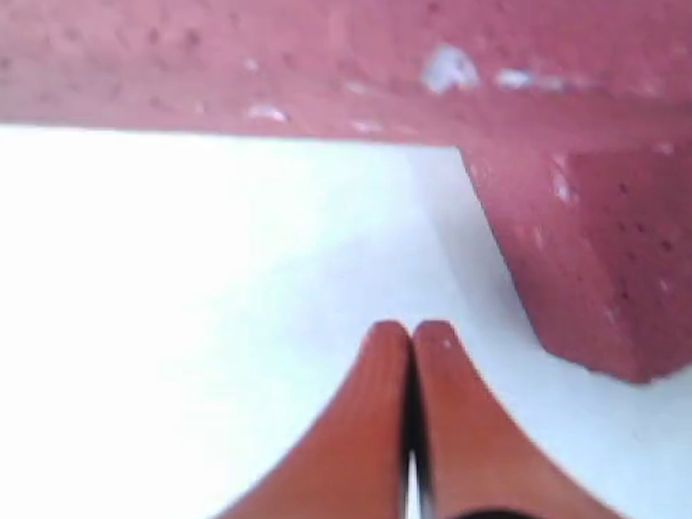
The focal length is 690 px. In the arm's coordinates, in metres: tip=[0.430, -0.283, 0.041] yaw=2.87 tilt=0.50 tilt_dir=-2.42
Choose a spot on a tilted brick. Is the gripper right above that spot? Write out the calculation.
Tilted brick: at (406, 2)
Going straight down, the gripper lands at: (350, 333)
Offset right in the picture ≈ -0.016 m, ignoring height (the point only appears right of the landing spot because of the viewpoint)
Offset up in the picture ≈ 0.050 m
Picture right, in the arm's axes = (cos(yaw), sin(yaw)) = (cos(2.87), sin(2.87)) = (-0.963, 0.268)
Picture up, in the arm's axes = (-sin(yaw), cos(yaw)) = (-0.268, -0.963)
Move = offset right × picture right + offset up × picture up = -0.016 × (-0.963, 0.268) + 0.050 × (-0.268, -0.963) = (0.002, -0.052) m
Target = tip + move = (0.430, -0.283) + (0.002, -0.052) = (0.432, -0.335) m
Length of the move = √(0.002² + (-0.052)²) = 0.052 m
Lined up (within 0.02 m)? 0.052 ≥ 0.02, so no
